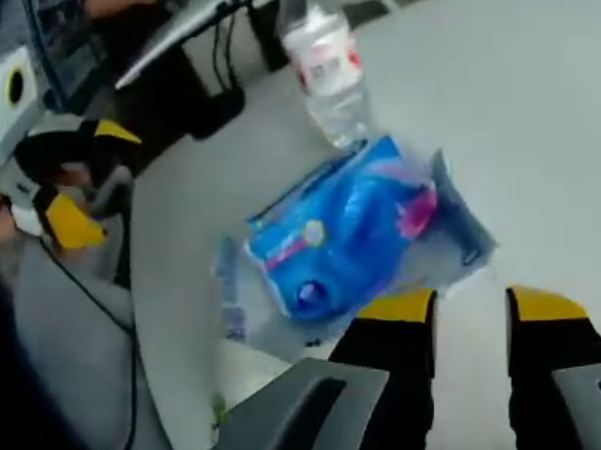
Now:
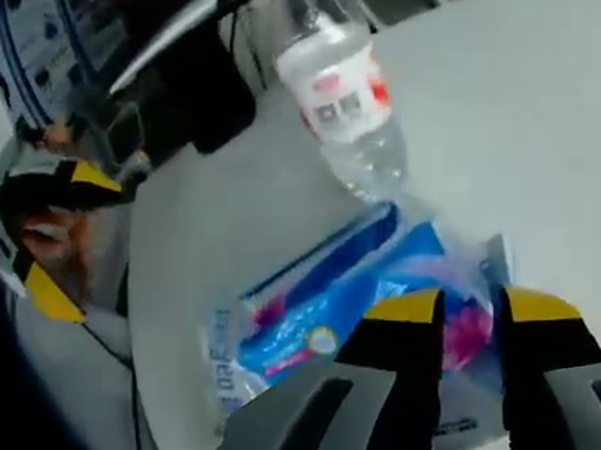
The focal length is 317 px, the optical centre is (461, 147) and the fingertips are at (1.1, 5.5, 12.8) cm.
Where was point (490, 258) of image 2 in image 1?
[435, 165]
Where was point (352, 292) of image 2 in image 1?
[335, 190]
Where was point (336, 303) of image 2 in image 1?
[325, 199]
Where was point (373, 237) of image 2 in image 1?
[349, 159]
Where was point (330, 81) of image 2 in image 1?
[320, 49]
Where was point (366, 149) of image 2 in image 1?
[343, 102]
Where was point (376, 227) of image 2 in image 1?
[351, 155]
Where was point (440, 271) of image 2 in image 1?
[399, 171]
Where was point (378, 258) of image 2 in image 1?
[353, 164]
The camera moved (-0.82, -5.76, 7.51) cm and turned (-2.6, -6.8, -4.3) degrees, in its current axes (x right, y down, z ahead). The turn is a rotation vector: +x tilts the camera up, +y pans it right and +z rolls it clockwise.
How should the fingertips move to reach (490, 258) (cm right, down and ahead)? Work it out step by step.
Match in image 1: (435, 165)
Lens distortion: small
Corrected for the turn = (435, 165) rotated by (2.6, 6.8, 4.3) degrees = (472, 150)
Shift in y = 150 - 258 = -108 px
Pixels from centre = 150 - 147 = 3 px
Depth = (focal length × move down - pixels from centre × move ahead) / shift = (317 × (-5.76) - 3 × 7.51) / (-108) = (-1825.92 - 22.53) / (-108) = -1848.45 / (-108) = 17.1 cm
Right of the camera ≈ 1.7 cm
Down from the camera ≈ 6.3 cm
From the fingertips = (right, down, depth) - fingertips = (1.7, 6.3, 17.1) - (1.1, 5.5, 12.8) = (0.6, 0.8, 4.3) cm
Between the fingers? no
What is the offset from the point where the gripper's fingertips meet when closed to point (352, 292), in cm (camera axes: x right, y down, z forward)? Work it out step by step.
Match in image 1: (335, 190)
Lens distortion: too large to triangulate
Estimated depth ≈ 13.9 cm
Right of the camera ≈ -5.4 cm
Down from the camera ≈ 7.2 cm
From the fingertips = (right, down, depth) - fingertips = (-5.4, 7.2, 13.9) - (1.1, 5.5, 12.8) = (-6.5, 1.7, 1.1) cm
Between the fingers? no
